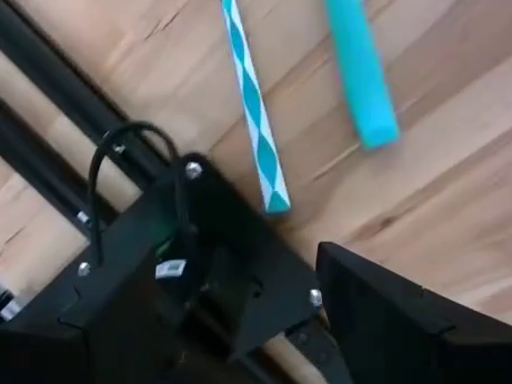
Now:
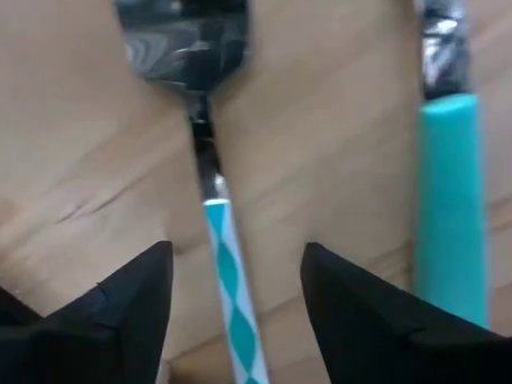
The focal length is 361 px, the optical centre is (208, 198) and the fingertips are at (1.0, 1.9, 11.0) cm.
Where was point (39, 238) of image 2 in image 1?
[133, 54]
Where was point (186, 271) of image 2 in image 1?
[214, 66]
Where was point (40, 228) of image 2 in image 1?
[134, 46]
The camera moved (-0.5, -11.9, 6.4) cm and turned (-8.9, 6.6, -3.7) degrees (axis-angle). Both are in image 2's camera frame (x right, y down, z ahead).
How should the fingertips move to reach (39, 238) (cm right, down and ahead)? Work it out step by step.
Same point in image 1: (133, 54)
Lens distortion: small
Corrected for the turn = (133, 54) rotated by (8.9, -6.6, 3.7) degrees = (93, -29)
Parallax in y = -29 - 238 = -267 px
Pixels from centre = -29 - 198 = -227 px
Depth = (focal length × move down - pixels from centre × move ahead) / parallax = (361 × (-11.9) - (-227) × 6.4) / (-267) = (-4295.9 - (-1452.8)) / (-267) = -2843.1 / (-267) = 10.6 cm
Right of the camera = (x - centre x) × depth / focal length = (39 - 208) × 10.6 / 361 = -5.0 cm
Down from the camera = (y - centre y) × depth / focal length = (238 - 198) × 10.6 / 361 = 1.2 cm
Offset = (right, down, depth) - fingertips = (-5.0, 1.2, 10.6) - (1.0, 1.9, 11.0) = (-6.0, -0.7, -0.4) cm
Would the fingertips close on that exact spot? no
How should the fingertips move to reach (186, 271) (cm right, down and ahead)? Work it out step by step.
Same point in image 1: (214, 66)
Lens distortion: small
Corrected for the turn = (214, 66) rotated by (8.9, -6.6, 3.7) degrees = (182, -3)
Parallax in y = -3 - 271 = -274 px
Pixels from centre = -3 - 198 = -201 px
Depth = (focal length × move down - pixels from centre × move ahead) / parallax = (361 × (-11.9) - (-201) × 6.4) / (-274) = (-4295.9 - (-1286.4)) / (-274) = -3009.5 / (-274) = 11.0 cm
Right of the camera = (x - centre x) × depth / focal length = (186 - 208) × 11.0 / 361 = -0.7 cm
Down from the camera = (y - centre y) × depth / focal length = (271 - 198) × 11.0 / 361 = 2.2 cm
Offset = (right, down, depth) - fingertips = (-0.7, 2.2, 11.0) - (1.0, 1.9, 11.0) = (-1.7, 0.3, 0.0) cm
Would the fingertips close on that exact spot? yes
